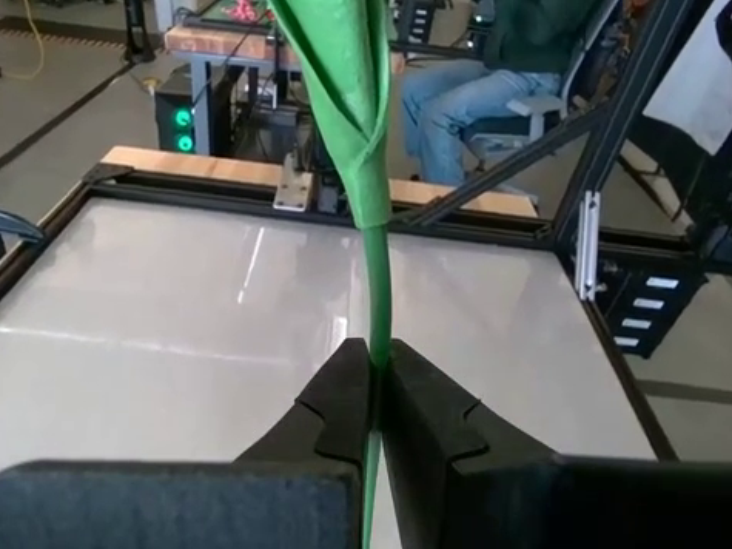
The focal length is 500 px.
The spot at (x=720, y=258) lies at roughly 79.7 cm from the camera.
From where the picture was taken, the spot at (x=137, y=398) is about 47.1 cm away.
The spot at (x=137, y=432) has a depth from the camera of 44.2 cm.
